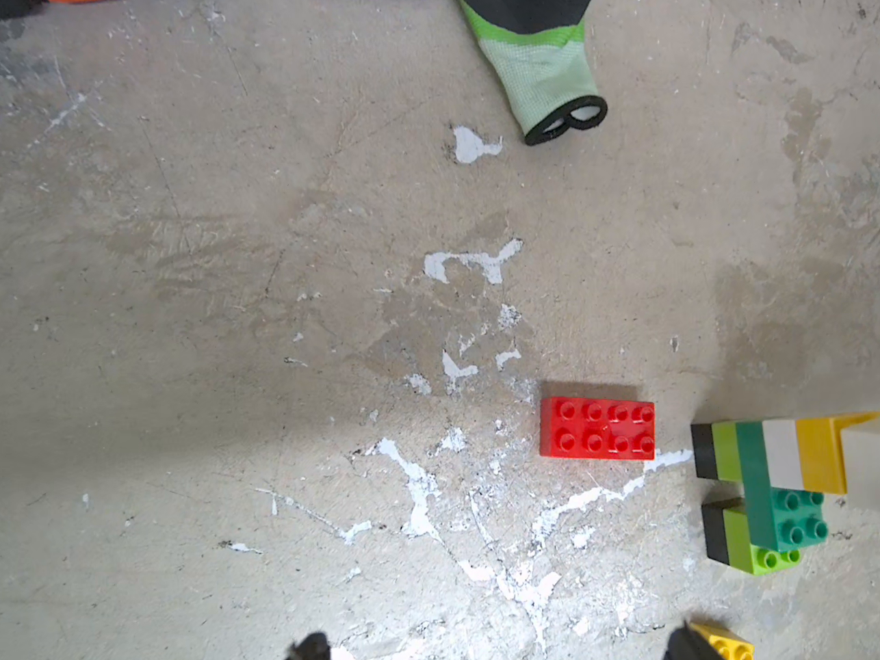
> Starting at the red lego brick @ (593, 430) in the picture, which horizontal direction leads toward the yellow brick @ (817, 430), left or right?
Right.
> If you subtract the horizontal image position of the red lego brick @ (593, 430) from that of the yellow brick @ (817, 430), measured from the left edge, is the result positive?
Yes.
